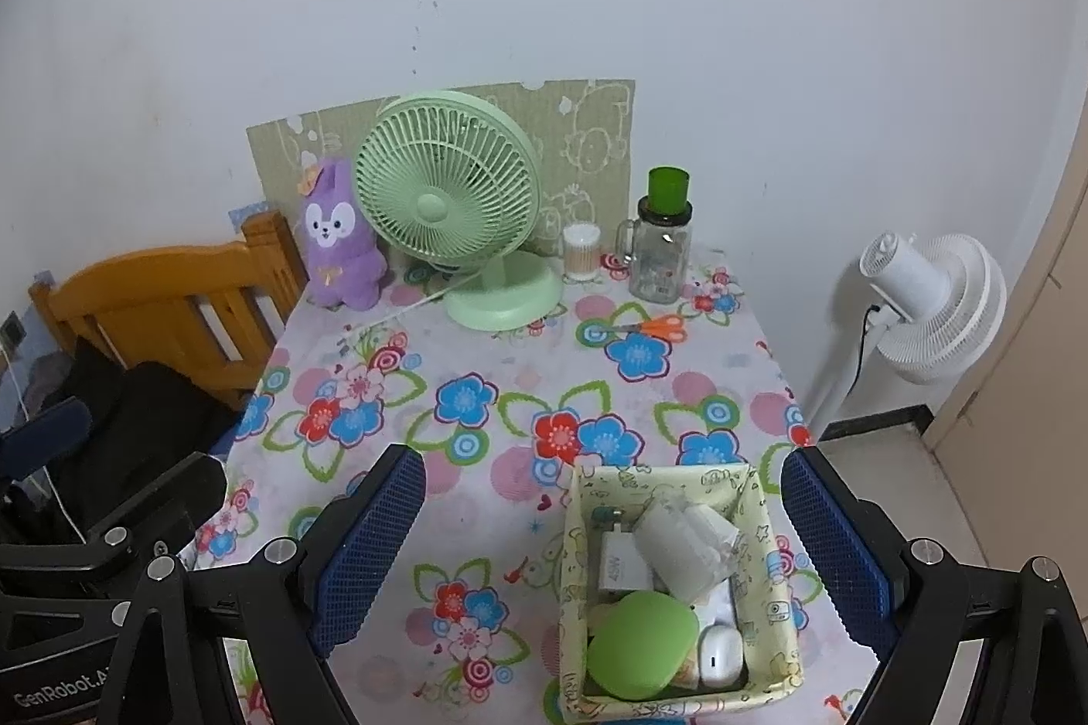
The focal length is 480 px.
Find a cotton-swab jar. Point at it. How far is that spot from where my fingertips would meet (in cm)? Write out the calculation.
Where the fingertips would meet: pixel (605, 452), depth: about 12.9 cm
Cotton-swab jar: pixel (580, 250), depth: about 68.2 cm
Forward = object depth - fingertip depth = 68.2 - 12.9 = 55.3 cm
Right of the fingertips: about -3.2 cm
Down from the fingertips: about -13.7 cm
Distance = sqrt(forward^2 + right^2 + down^2) = sqrt(55.3^2 + (-3.2)^2 + (-13.7)^2) = 57.1 cm
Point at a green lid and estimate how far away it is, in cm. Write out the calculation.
Location: (667, 191)
Opposite edges: (666, 216), (670, 166)
Size in the image = sqrt((670 - 666)^2 + (216 - 166)^2) = 50 px
True size: about 6.3 cm
Distance = focal length * true size / size in the image = 480 * 6.3 / 50 = 60.5 cm
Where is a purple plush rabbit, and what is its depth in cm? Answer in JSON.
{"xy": [339, 239], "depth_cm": 59.9}
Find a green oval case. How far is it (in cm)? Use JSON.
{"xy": [641, 646], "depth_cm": 29.5}
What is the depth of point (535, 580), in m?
0.383
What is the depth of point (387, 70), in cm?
54.2
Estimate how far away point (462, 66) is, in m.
0.558
